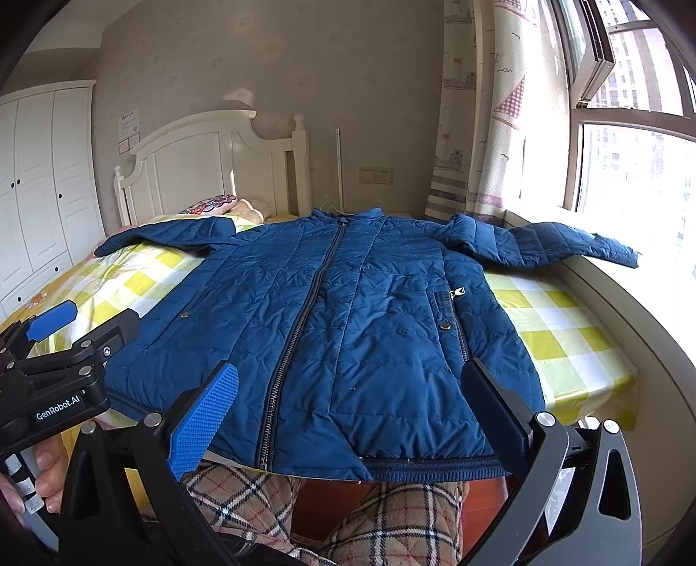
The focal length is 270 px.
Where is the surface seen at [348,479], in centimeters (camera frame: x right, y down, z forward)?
(-0.1, 15.4, 17.2)

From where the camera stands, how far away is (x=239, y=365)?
23.4cm

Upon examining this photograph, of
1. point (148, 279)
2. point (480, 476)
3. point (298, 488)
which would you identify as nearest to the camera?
point (480, 476)

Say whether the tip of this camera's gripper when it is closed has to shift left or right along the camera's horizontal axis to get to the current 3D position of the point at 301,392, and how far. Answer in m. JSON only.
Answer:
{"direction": "left", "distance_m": 0.042}

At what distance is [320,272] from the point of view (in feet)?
1.351

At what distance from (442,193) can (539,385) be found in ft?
3.286

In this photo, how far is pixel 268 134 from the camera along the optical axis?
1244mm

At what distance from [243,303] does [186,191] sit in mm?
1503

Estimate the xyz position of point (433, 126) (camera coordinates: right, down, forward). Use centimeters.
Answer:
(43.7, -82.9, 116.1)

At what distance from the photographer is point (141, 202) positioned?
1.412 metres

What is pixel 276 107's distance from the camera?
117.1 cm

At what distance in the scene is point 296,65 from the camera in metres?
1.048

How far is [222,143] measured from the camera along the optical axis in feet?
4.054

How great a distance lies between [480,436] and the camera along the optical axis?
0.172 meters

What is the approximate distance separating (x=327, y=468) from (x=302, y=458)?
0.021 meters

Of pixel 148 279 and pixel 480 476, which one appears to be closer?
pixel 480 476

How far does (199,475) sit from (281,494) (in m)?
0.123

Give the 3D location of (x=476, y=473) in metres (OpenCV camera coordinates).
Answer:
(0.102, 0.151, 0.157)

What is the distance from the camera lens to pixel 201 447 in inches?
2.66

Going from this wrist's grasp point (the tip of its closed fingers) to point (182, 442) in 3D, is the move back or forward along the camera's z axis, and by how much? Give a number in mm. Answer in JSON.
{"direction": "back", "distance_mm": 72}

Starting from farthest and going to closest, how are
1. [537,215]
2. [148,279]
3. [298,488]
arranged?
[537,215]
[148,279]
[298,488]

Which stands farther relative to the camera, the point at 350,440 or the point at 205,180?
the point at 205,180

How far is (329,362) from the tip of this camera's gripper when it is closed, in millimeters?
112

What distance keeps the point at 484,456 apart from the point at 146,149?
6.853 ft

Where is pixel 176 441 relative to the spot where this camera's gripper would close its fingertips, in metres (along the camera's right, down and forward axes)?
(-0.050, 0.008, -0.075)

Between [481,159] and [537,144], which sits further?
[537,144]

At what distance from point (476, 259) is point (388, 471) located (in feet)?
1.286
